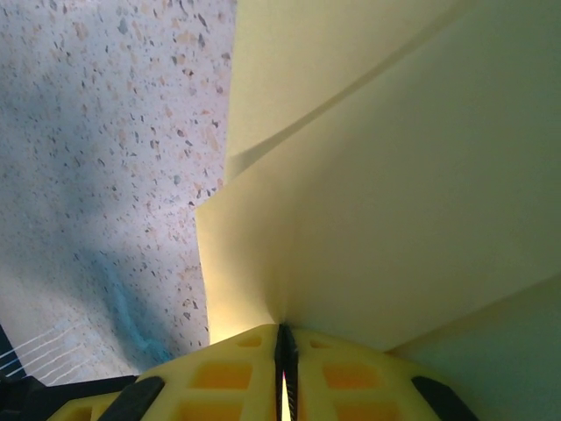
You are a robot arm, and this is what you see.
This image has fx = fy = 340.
In the gripper's camera frame: up or down to point at the paper at pixel (x=400, y=210)?
[A] up
[B] down
-> [A] up
Compute the lateral displacement of the paper at pixel (x=400, y=210) from the center of the fingertips. Use m.
-> 0.020 metres right
How much distance separates the camera from the paper at pixel (x=400, y=210)?
[A] 0.102 metres
[B] 0.061 metres
-> [B] 0.061 metres
